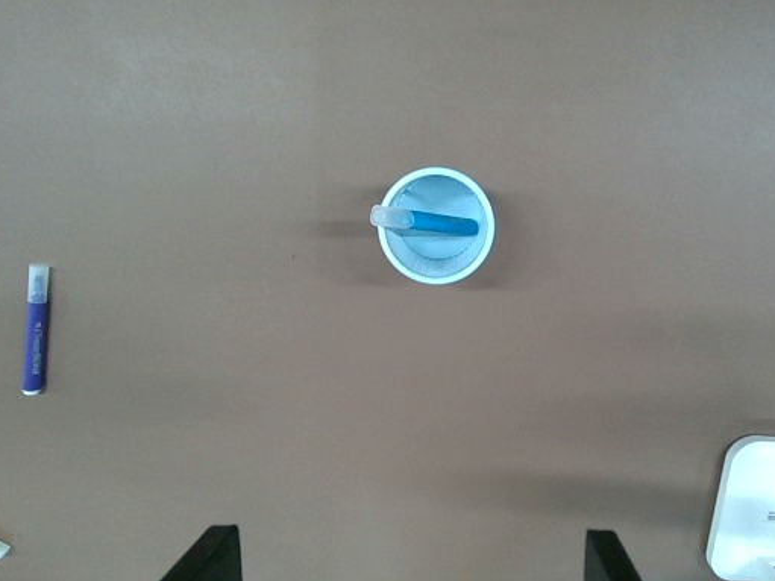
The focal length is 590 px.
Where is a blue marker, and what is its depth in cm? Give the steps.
Position in the image: (37, 319)
Opposite edges: (32, 395), (40, 265)
Apparent size = √((40 − 32)² + (395 − 265)²) = 130 px
Actual size ≈ 13.2 cm
Distance = focal length × actual size / apparent size = 590 × 13.2 / 130 = 59.9 cm
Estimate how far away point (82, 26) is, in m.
0.502
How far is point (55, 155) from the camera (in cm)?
52.9
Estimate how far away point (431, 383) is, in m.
0.590
